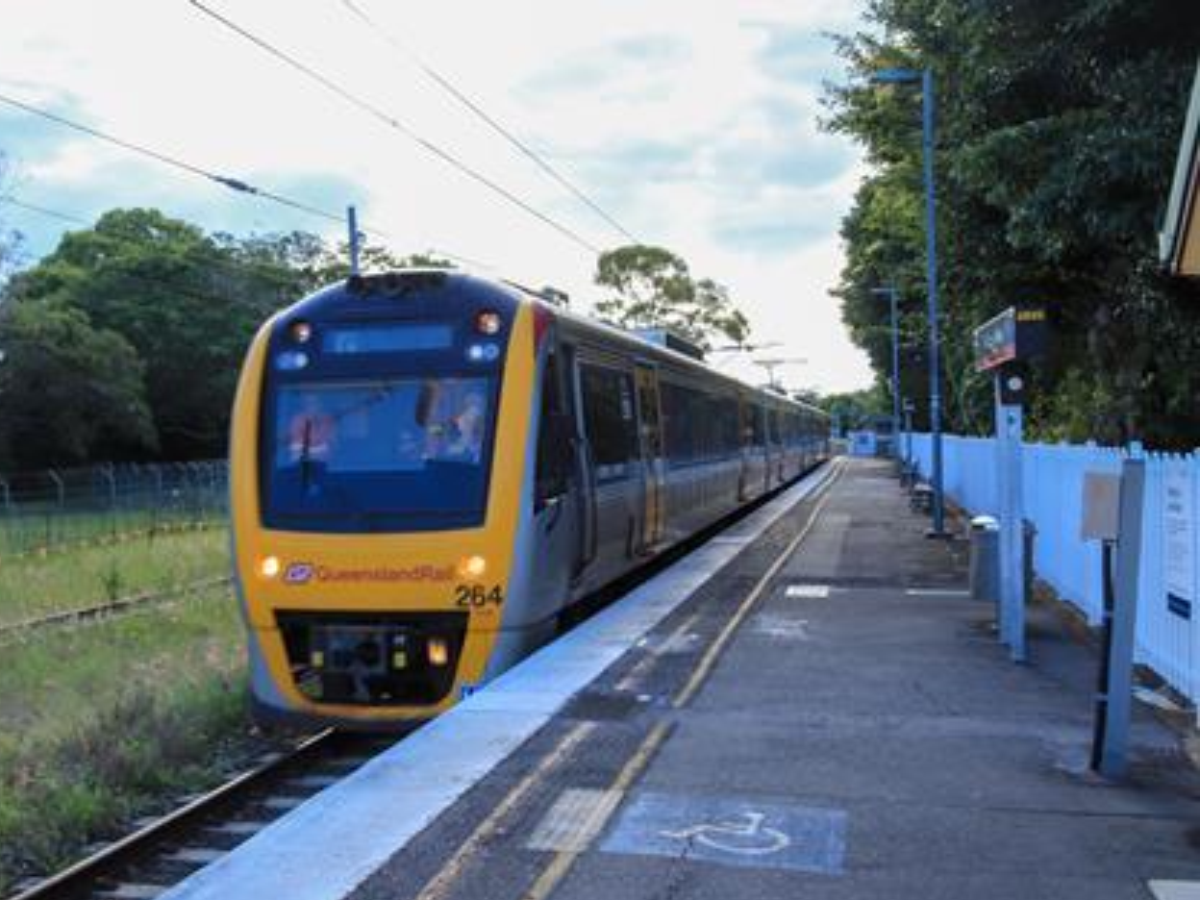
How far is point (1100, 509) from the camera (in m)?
6.96
